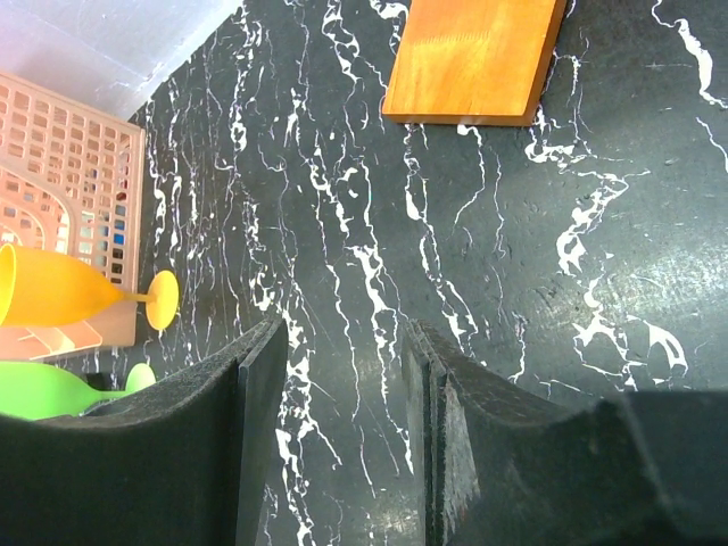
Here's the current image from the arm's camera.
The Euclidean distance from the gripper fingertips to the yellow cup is 411 millimeters.
